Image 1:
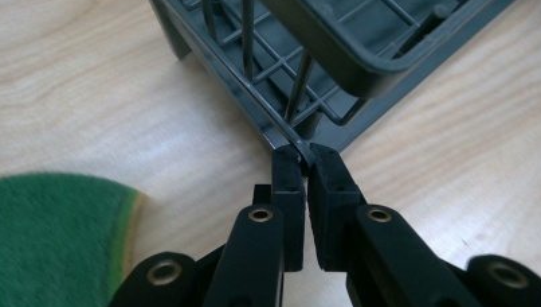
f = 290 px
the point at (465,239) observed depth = 140mm
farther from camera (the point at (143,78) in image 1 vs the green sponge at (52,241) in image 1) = the point at (143,78) in image 1
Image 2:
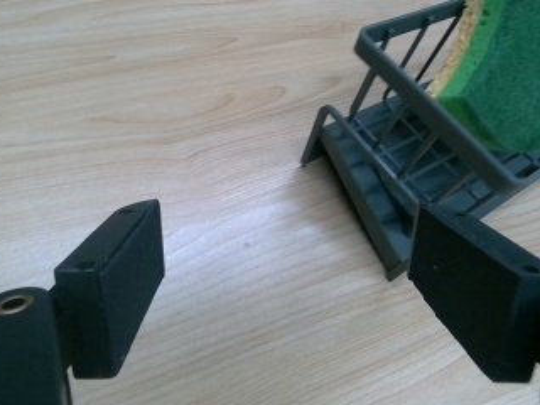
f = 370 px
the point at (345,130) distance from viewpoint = 193mm
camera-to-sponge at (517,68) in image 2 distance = 176mm
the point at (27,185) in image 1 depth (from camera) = 106mm
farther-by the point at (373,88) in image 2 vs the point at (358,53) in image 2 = 138mm
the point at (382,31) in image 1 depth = 164mm
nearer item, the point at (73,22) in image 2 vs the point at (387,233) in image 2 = the point at (387,233) in image 2
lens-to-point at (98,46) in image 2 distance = 270mm
